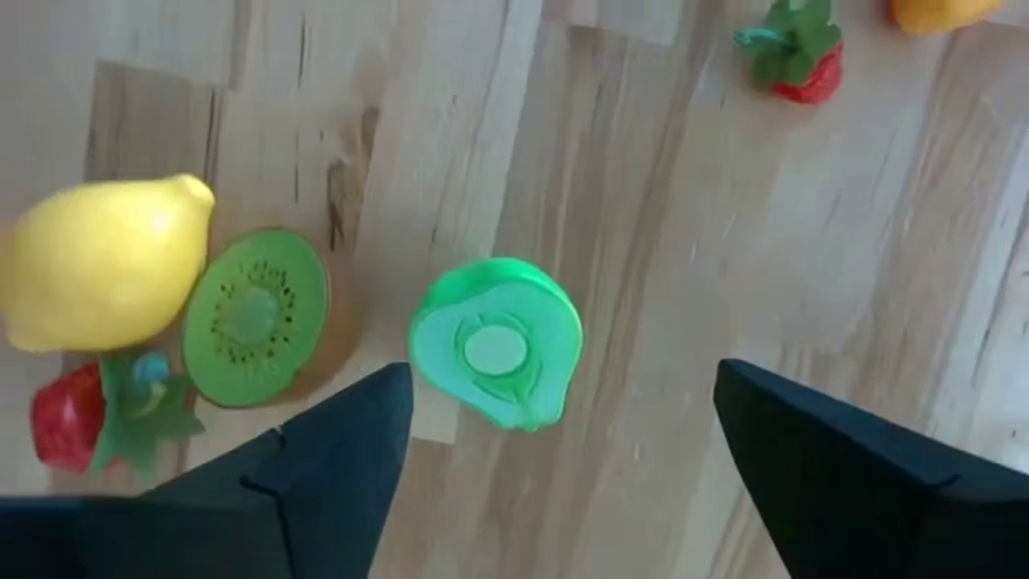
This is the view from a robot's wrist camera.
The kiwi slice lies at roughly 13.3 centimeters from the camera.
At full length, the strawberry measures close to 2.6 centimeters.
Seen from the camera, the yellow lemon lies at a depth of 12.6 centimeters.
